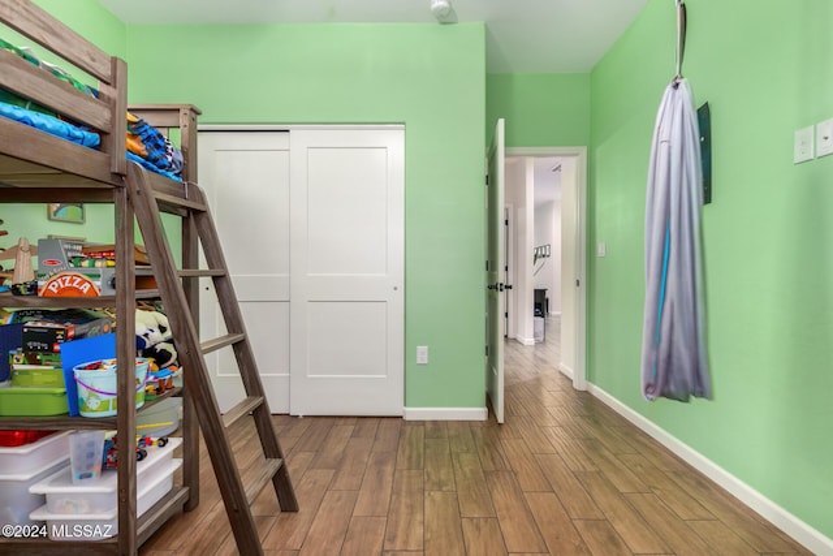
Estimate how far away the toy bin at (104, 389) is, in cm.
125.0
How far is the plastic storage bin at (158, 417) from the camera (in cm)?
241.4
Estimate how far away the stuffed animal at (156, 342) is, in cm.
207.6
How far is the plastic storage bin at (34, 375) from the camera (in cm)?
131.2
